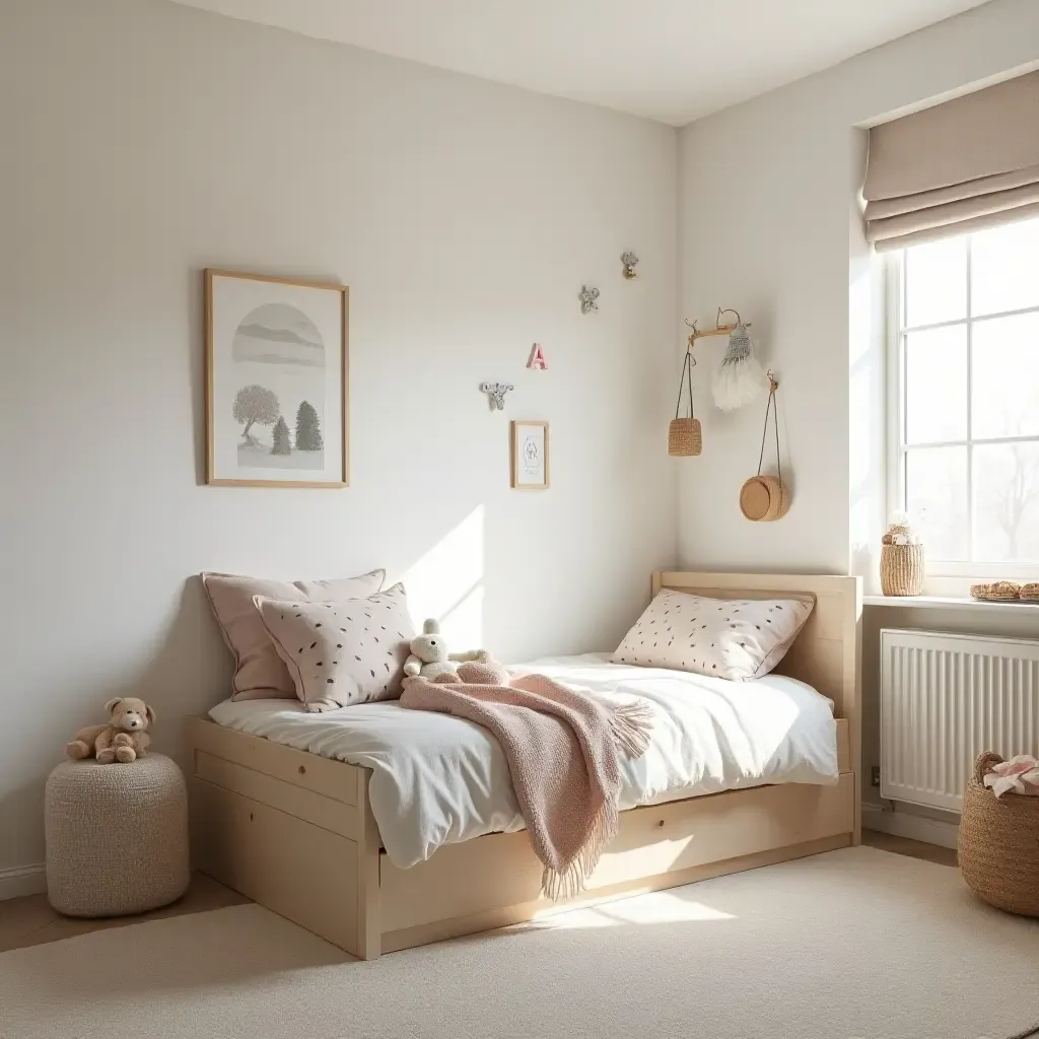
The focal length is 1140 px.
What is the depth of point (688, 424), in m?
4.19
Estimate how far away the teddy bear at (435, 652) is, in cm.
328.5
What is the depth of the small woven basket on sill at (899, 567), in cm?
364.6
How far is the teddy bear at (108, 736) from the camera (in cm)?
304.1
